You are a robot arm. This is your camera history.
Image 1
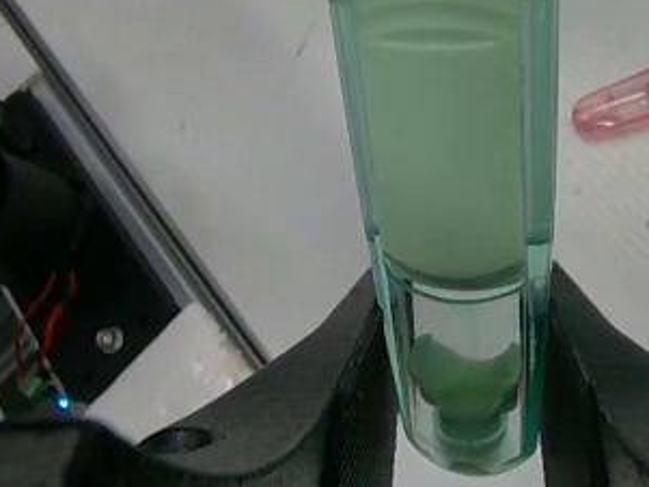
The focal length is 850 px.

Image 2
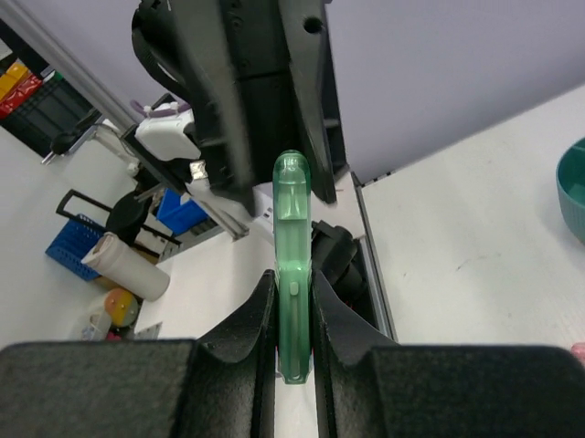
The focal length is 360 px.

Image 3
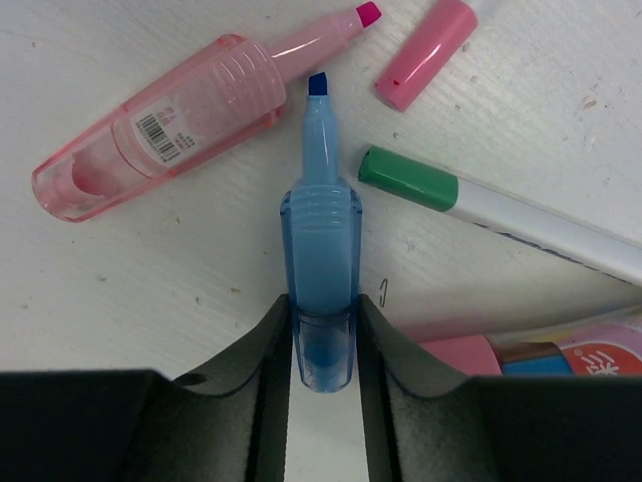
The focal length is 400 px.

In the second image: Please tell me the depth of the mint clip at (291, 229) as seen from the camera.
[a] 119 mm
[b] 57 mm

[a]

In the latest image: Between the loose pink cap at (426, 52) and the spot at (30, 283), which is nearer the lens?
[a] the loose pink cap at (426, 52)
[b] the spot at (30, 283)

[a]

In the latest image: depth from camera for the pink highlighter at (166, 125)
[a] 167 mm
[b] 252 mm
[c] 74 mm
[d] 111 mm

[d]

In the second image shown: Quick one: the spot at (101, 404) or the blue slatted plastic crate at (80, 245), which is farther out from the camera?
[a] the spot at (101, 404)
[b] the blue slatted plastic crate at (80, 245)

[b]

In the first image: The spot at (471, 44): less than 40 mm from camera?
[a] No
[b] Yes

[a]

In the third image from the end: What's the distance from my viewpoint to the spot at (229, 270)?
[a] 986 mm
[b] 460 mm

[b]

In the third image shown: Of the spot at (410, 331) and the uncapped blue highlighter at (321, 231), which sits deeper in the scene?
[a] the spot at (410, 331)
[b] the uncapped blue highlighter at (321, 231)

[a]

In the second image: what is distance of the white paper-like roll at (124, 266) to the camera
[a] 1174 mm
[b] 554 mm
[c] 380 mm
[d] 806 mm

[d]

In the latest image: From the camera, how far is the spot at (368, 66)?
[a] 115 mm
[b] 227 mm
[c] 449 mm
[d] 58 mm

[a]

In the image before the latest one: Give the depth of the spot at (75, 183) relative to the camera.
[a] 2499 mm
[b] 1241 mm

[a]

